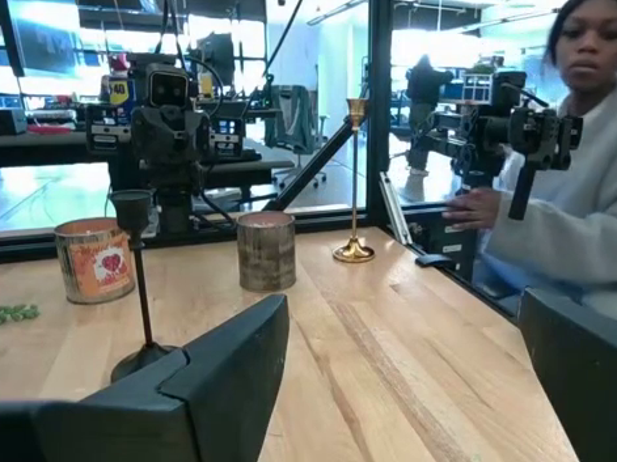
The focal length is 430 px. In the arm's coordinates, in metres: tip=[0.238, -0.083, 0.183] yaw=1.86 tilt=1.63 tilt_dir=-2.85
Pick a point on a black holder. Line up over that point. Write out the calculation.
Black holder: pixel (131, 200)
Spot straight below the gripper: below the image
Gap right in the image ~ -0.191 m
Gap up in the image ~ 0.223 m
Image right, in the arm's axes = (cos(yaw), sin(yaw)) = (cos(1.86), sin(1.86)) = (-0.285, 0.958)
Image up, in the arm's axes = (-sin(yaw), cos(yaw)) = (-0.958, -0.285)
Move = gap right * image right + gap up * image up = -0.191 * (-0.285, 0.958) + 0.223 * (-0.958, -0.285) = (-0.159, -0.247) m
New position = tip + move = (0.238, -0.083) + (-0.159, -0.247) = (0.079, -0.330) m
Length of the move = sqrt((-0.159)**2 + (-0.247)**2) = 0.294 m
Lined up before the move (within 0.02 m)? 0.294 >= 0.02, so no
